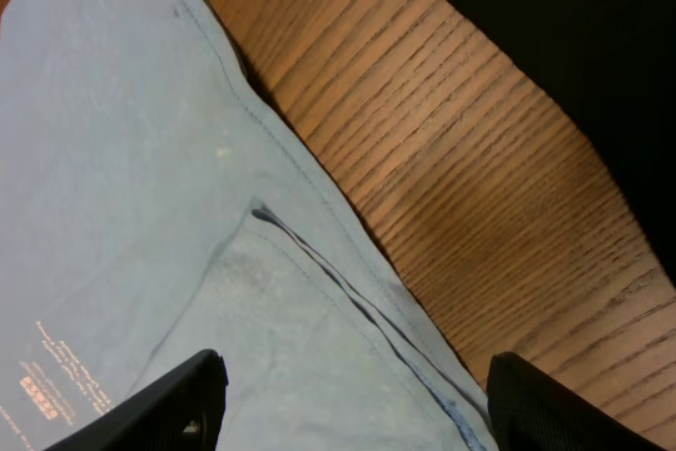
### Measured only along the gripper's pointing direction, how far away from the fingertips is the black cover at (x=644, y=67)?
3.0 inches.

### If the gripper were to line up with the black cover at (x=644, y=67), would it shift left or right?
Right, judging by the image.

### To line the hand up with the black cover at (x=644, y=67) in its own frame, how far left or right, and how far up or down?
You'd move 3.9 inches to the right and 2.5 inches up.

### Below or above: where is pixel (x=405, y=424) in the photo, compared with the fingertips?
In the photo, pixel (x=405, y=424) is below the fingertips.

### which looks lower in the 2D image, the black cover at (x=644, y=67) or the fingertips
In the 2D image, the fingertips appear lower than the black cover at (x=644, y=67).

